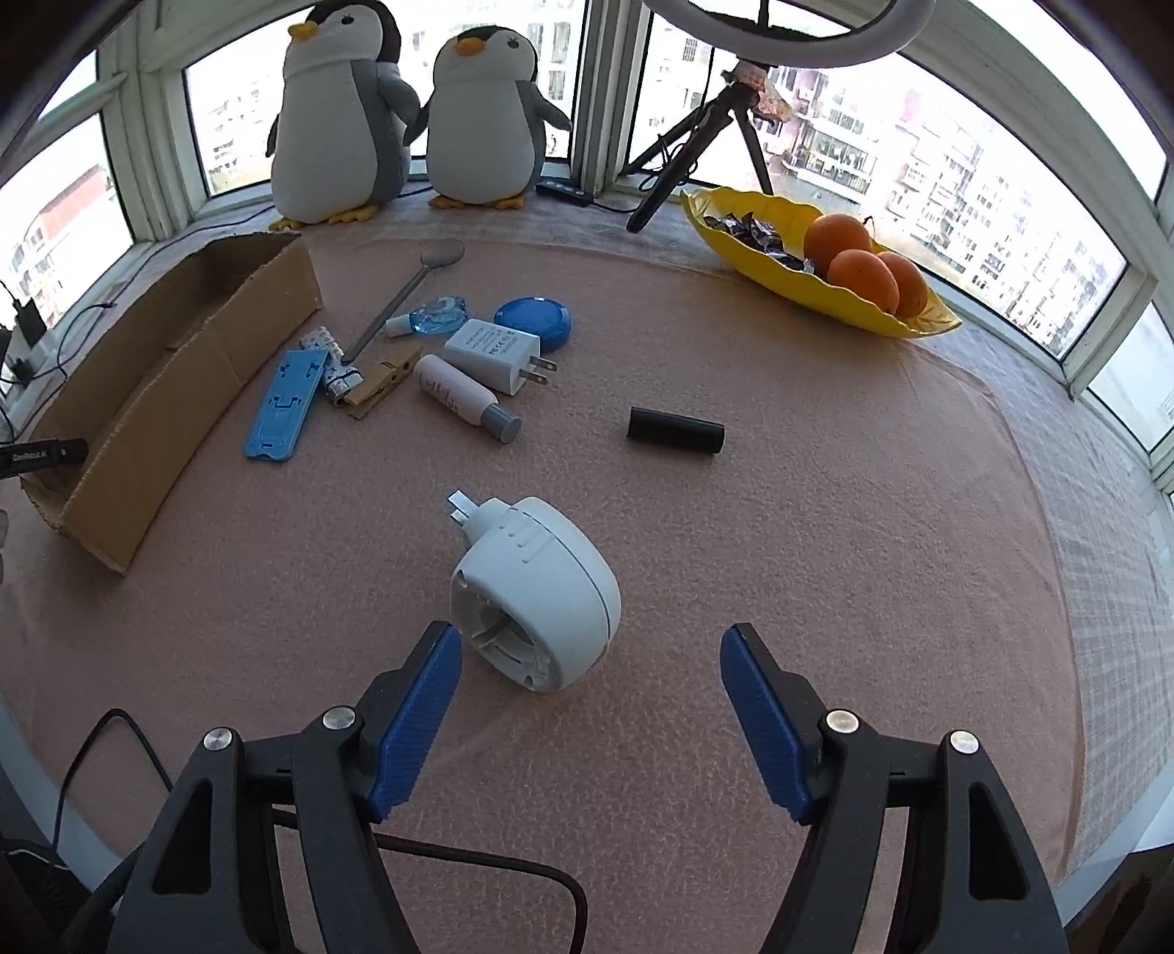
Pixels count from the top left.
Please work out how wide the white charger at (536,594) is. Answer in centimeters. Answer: 5.8
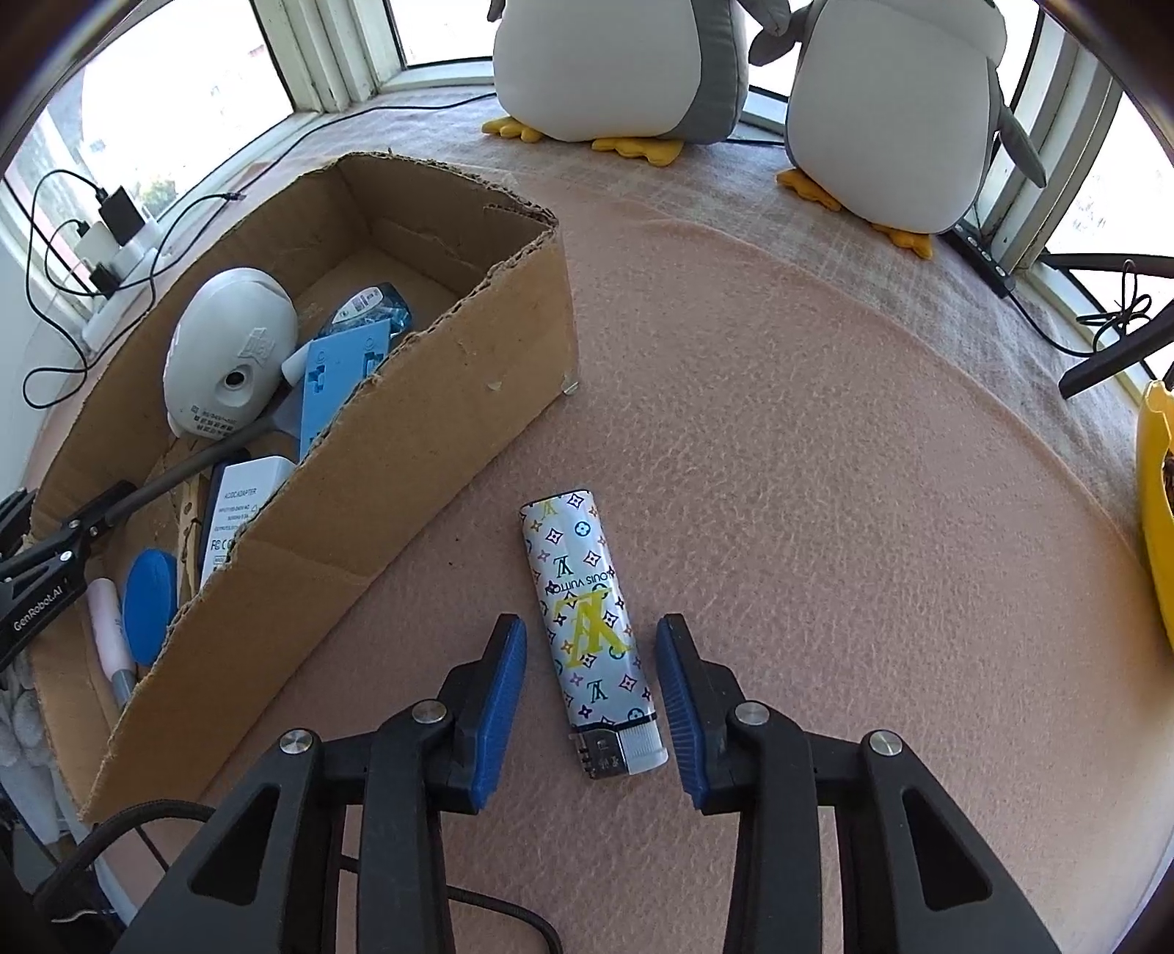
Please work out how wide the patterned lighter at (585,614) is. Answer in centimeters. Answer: 2.2
